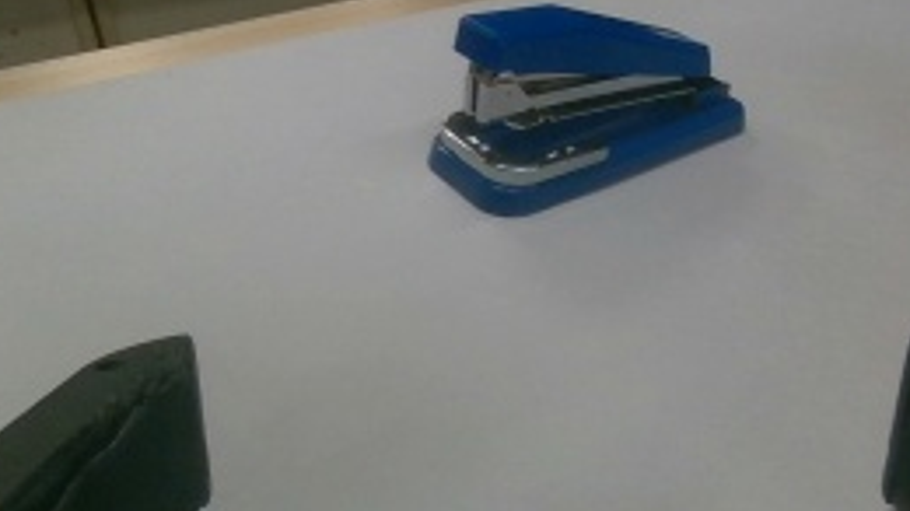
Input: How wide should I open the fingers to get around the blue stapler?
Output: Approx. 64 mm.
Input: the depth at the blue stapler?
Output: Approx. 289 mm.
